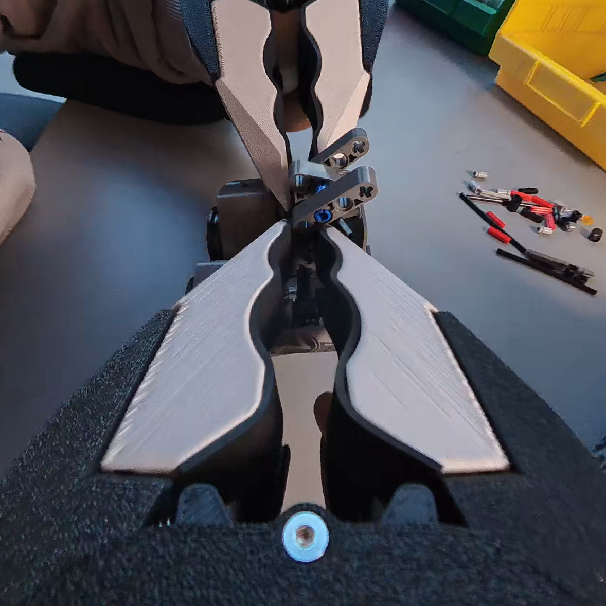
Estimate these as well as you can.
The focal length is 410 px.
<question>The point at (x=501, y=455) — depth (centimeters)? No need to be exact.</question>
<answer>7 cm</answer>
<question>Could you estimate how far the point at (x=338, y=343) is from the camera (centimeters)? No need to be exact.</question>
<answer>11 cm</answer>
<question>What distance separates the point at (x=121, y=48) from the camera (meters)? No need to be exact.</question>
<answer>0.29 m</answer>
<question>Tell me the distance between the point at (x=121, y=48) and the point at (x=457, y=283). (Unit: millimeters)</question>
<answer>288 mm</answer>
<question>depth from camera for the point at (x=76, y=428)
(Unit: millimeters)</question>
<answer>72 mm</answer>
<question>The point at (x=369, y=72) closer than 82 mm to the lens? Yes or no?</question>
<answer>no</answer>
